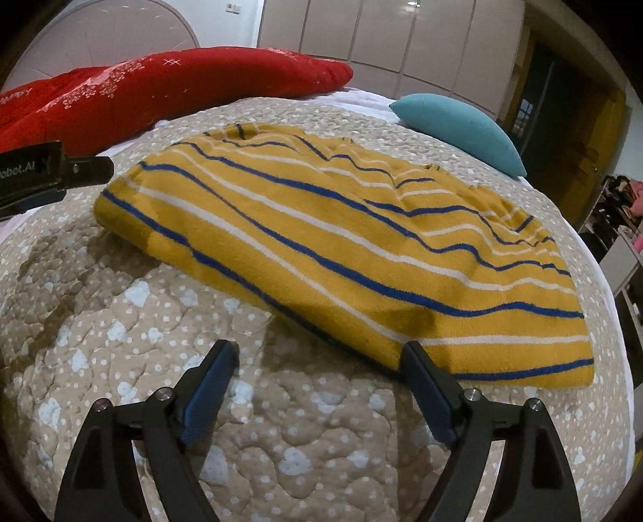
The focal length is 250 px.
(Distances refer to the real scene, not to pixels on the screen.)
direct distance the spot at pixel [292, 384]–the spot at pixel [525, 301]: 0.16 m
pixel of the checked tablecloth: no checked tablecloth visible
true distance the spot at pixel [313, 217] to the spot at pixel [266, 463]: 0.13 m
